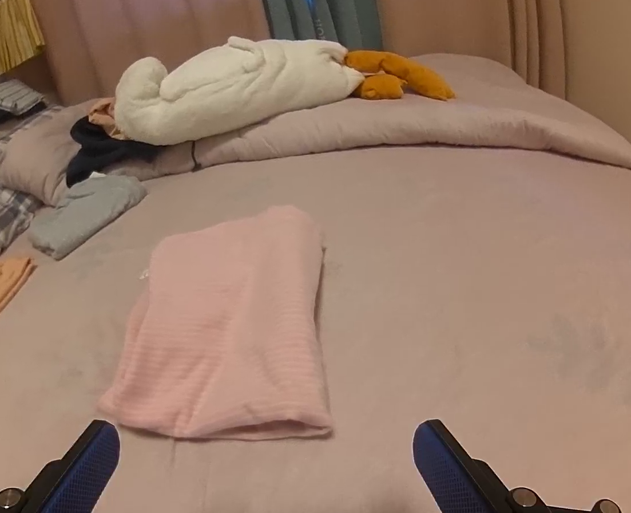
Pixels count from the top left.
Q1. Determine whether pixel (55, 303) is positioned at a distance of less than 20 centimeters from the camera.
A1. Nope

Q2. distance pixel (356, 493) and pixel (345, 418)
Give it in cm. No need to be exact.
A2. About 6 centimeters

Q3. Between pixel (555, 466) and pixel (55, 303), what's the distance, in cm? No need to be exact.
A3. About 62 centimeters

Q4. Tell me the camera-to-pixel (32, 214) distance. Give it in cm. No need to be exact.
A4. About 74 centimeters

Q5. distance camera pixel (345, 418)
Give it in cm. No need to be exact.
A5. About 24 centimeters

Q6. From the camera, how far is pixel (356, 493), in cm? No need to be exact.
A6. About 19 centimeters

